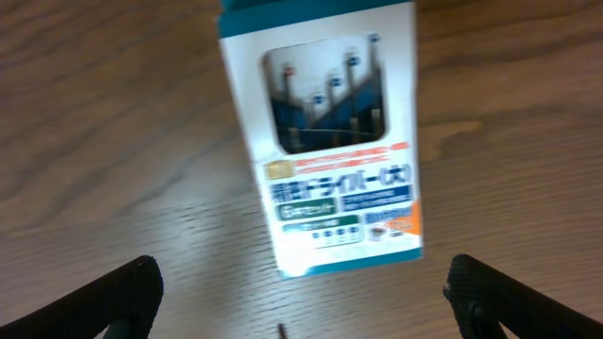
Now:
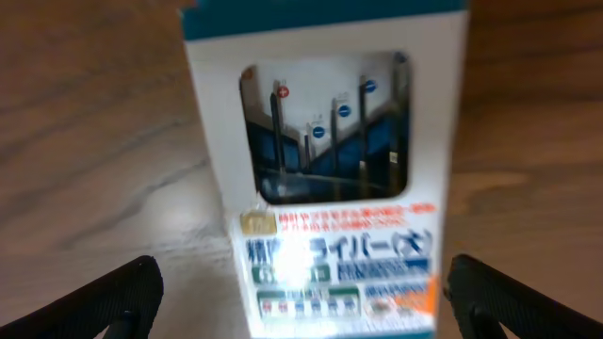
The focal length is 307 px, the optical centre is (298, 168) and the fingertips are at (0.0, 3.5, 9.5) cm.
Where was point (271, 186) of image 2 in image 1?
[288, 140]
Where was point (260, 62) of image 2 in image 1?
[273, 50]
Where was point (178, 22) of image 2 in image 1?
[214, 25]
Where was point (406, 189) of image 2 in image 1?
[386, 132]
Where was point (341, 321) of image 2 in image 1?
[348, 246]
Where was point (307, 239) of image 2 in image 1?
[318, 178]
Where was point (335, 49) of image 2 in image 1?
[327, 36]
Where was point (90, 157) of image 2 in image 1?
[146, 137]
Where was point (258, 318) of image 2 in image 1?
[284, 250]
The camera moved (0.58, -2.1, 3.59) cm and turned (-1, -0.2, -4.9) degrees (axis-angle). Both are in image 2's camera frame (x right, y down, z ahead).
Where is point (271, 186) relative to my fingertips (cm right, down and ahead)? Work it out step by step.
Match in image 1: (288, 140)
Lens distortion: small
Corrected for the turn = (288, 140) rotated by (1, 0.2, 4.9) degrees = (292, 134)
Shift in y = 134 - 186 = -52 px
Pixels from centre = 134 - 168 = -34 px
Depth = (focal length * move down - pixels from centre * move ahead) / shift = (307 * (-2.1) - (-34) * 3.59) / (-52) = (-644.7 - (-122.06)) / (-52) = -522.64 / (-52) = 10.1 cm
Right of the camera = (x - centre x) * depth / focal length = (271 - 298) * 10.1 / 307 = -0.9 cm
Down from the camera = (y - centre y) * depth / focal length = (186 - 168) * 10.1 / 307 = 0.6 cm
Offset = (right, down, depth) - fingertips = (-0.9, 0.6, 10.1) - (0.0, 3.5, 9.5) = (-0.9, -2.9, 0.6) cm
Would the fingertips close on that exact spot? no
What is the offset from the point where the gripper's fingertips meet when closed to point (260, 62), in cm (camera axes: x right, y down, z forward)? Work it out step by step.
Match in image 1: (273, 50)
Lens distortion: small
Corrected for the turn = (273, 50) rotated by (1, 0.2, 4.9) degrees = (284, 42)
Shift in x = 284 - 260 = 24 px
Pixels from centre = 284 - 298 = -14 px
Depth = (focal length * move right - pixels from centre * move ahead) / shift = (307 * 0.58 - (-14) * 3.59) / 24 = (178.06 - (-50.26)) / 24 = 228.32 / 24 = 9.5 cm
Right of the camera = (x - centre x) * depth / focal length = (260 - 298) * 9.5 / 307 = -1.2 cm
Down from the camera = (y - centre y) * depth / focal length = (62 - 168) * 9.5 / 307 = -3.3 cm
Offset = (right, down, depth) - fingertips = (-1.2, -3.3, 9.5) - (0.0, 3.5, 9.5) = (-1.2, -6.8, 0.0) cm
Would the fingertips close on that exact spot? no
